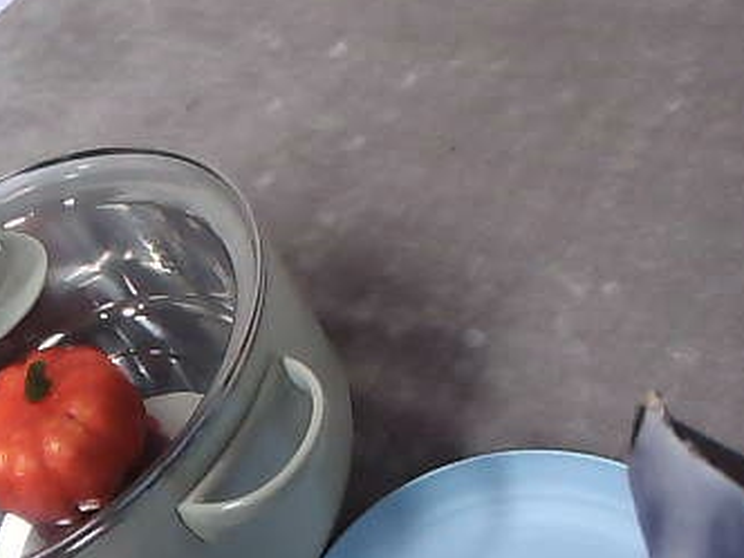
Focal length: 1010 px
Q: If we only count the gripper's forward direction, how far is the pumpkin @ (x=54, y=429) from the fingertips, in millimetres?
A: 257 millimetres
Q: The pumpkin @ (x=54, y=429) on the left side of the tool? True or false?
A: True
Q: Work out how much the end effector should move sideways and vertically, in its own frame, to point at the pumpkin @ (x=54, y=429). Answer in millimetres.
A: Left 101 millimetres and down 160 millimetres
